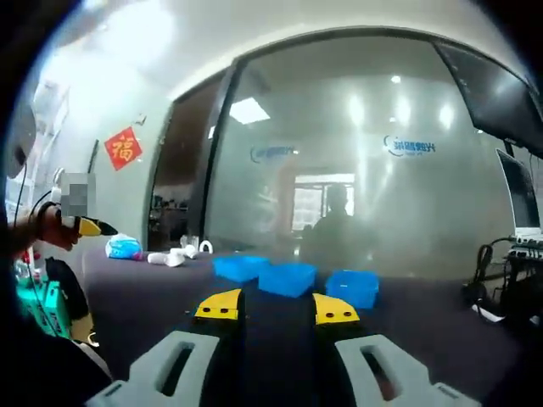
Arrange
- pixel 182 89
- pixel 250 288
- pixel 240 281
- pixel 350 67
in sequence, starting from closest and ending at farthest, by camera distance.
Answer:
pixel 250 288 < pixel 240 281 < pixel 350 67 < pixel 182 89

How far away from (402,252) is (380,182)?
28.4cm

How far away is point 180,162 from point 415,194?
162.1cm

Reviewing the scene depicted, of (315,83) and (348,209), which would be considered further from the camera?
(315,83)

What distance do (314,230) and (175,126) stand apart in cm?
170.8

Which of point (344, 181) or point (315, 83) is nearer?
point (344, 181)

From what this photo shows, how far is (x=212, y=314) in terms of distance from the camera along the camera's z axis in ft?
0.26

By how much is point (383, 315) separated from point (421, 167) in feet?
1.95

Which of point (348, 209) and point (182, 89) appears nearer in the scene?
point (348, 209)

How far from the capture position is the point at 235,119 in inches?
39.61

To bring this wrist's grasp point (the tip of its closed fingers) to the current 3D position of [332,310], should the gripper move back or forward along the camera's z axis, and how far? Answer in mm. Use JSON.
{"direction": "back", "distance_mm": 47}

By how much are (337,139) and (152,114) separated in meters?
1.86

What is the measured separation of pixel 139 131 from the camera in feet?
4.14

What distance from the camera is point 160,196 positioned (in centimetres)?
143.9

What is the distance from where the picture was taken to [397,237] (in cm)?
56.9

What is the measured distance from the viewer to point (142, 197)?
1.38 meters

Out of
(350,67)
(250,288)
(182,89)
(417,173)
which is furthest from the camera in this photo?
(182,89)

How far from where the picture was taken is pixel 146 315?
0.608 ft

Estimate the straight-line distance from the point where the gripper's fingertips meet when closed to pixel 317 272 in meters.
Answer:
0.61

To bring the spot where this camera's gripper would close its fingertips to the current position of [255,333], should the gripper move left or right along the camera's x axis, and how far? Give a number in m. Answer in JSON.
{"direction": "left", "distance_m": 0.049}

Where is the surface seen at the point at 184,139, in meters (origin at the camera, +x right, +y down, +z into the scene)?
(-0.858, -0.617, 1.351)

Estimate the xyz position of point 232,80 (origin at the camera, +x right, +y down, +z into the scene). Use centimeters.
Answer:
(-36.6, -98.3, 108.0)

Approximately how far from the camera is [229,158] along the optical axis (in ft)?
3.19

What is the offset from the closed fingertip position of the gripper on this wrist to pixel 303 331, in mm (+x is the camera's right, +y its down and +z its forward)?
(24, 140, 107)

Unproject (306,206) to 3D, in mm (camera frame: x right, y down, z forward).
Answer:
(108, -9, 742)

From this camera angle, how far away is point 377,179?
62.7 centimetres

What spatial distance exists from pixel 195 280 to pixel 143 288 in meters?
0.16
